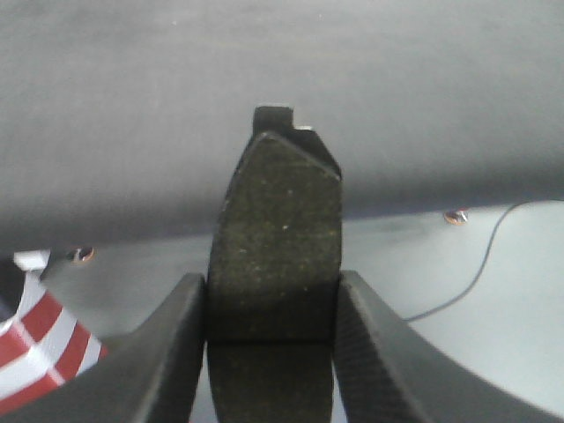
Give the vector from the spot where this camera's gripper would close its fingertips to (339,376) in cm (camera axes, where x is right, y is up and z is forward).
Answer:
(2.1, -2.9, 1.9)

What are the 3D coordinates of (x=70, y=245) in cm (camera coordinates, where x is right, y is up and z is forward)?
(-22.6, -6.0, 49.4)

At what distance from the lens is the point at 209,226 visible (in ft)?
1.622

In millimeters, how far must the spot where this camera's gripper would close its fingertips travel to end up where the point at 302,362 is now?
19

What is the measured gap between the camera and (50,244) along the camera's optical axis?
1.617ft

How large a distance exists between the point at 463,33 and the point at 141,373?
86.9 centimetres

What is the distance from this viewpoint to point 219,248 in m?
0.115

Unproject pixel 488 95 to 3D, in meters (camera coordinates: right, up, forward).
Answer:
(0.316, 0.141, 0.639)

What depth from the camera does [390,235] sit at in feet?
5.022

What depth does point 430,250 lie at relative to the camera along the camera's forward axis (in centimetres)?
148.0

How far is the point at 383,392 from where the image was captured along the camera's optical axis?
0.077 meters

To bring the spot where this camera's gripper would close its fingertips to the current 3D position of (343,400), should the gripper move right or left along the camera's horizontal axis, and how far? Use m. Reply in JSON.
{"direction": "right", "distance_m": 0.022}

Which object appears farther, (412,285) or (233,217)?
(412,285)

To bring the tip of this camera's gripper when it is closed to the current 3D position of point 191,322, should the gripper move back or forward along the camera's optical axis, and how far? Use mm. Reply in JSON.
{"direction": "back", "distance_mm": 25}

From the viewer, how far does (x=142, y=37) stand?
0.748 metres

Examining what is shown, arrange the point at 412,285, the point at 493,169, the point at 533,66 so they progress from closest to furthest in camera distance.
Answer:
the point at 493,169, the point at 533,66, the point at 412,285

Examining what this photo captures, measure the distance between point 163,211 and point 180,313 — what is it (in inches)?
15.95

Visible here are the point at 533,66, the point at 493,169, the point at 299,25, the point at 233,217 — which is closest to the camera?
the point at 233,217

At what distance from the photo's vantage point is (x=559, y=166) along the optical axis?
21.67 inches

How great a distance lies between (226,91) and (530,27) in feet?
1.985

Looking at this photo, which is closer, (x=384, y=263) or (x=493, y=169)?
(x=493, y=169)

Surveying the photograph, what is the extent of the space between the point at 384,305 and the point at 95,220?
0.438m

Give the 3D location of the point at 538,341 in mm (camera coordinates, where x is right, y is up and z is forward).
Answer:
(752, -422, 1239)

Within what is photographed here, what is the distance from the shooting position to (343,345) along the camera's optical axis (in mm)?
106

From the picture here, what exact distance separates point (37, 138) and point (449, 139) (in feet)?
1.699

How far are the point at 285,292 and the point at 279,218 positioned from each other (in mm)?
20
